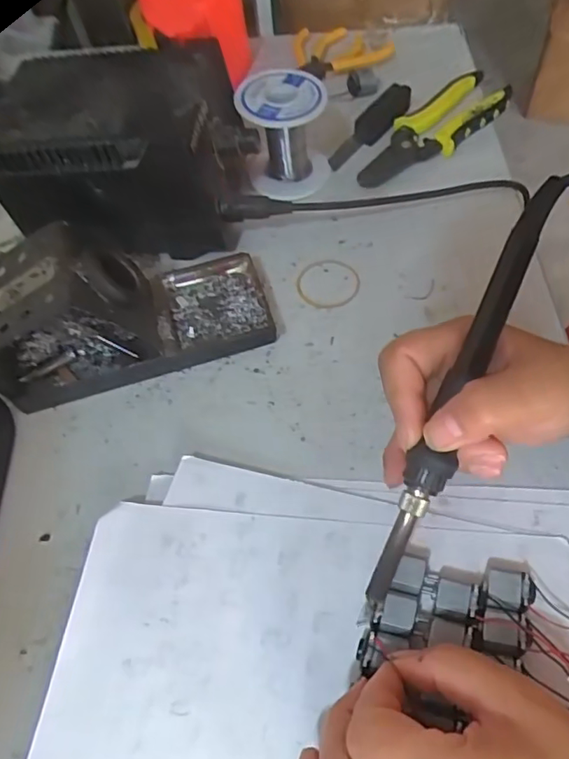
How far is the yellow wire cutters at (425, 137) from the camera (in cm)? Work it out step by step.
Edge pixels: (364, 187), (508, 85)
True size ≈ 14.4 cm
Apparent size = sqrt((508 - 364)^2 + (187 - 85)^2) = 176 px
Focal length ≈ 550 px
Distance from the camera = focal length * true size / apparent size = 550 * 14.4 / 176 = 45.0 cm
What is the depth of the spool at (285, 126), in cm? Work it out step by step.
Edge pixels: (280, 69), (280, 199)
True size ≈ 9.8 cm
Apparent size = 199 - 69 = 130 px
Distance from the camera = focal length * true size / apparent size = 550 * 9.8 / 130 = 41.5 cm
